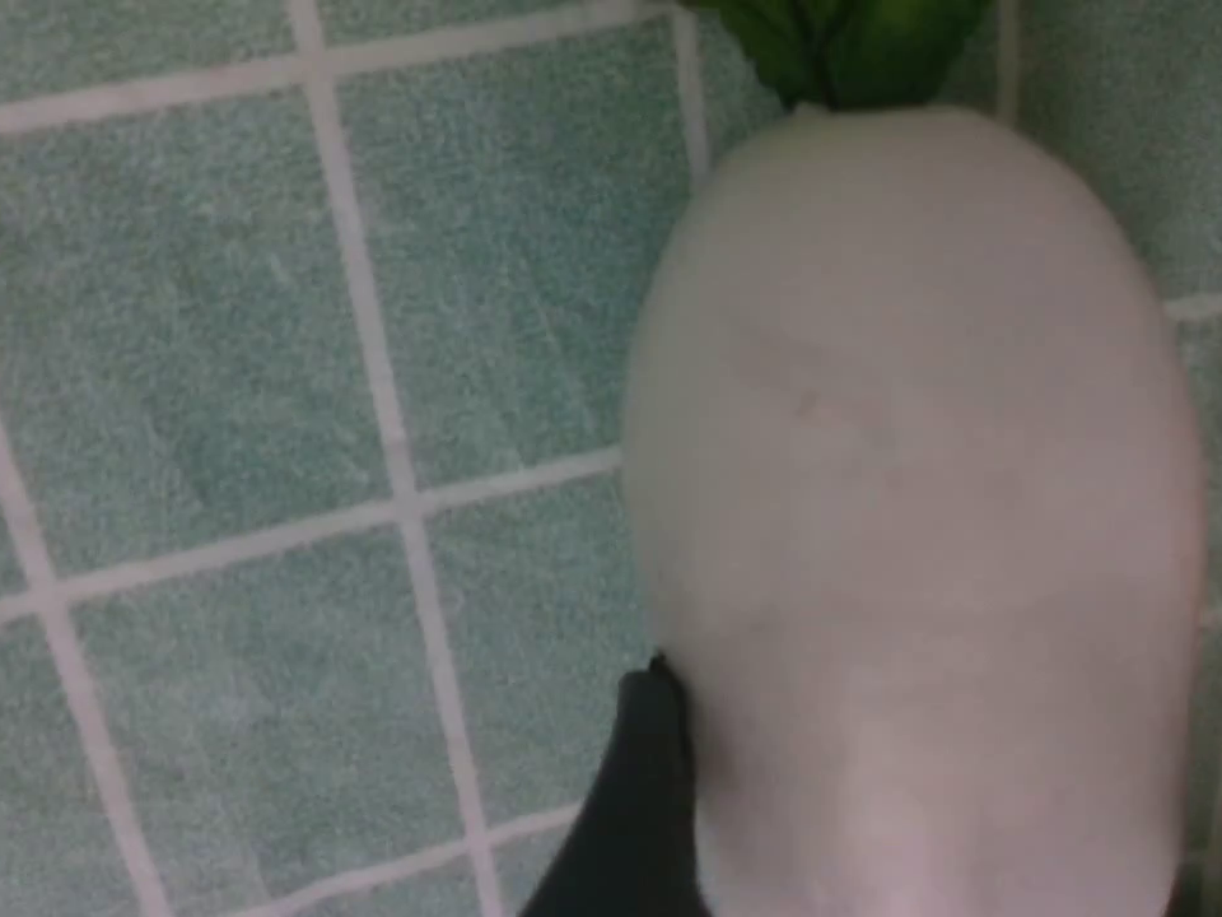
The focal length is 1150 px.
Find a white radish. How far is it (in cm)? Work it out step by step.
Position in the image: (910, 510)
Edge pixels: (627, 503), (1203, 553)
Size in pixels = √((1203 - 627)² + (553 - 503)²) = 578 px
True size ≈ 5.4 cm
Depth = focal length · true size / size in pixels = 1150 · 5.4 / 578 = 10.7 cm
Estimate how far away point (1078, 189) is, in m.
0.108
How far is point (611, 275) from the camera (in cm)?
13.2
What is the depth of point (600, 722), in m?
0.152
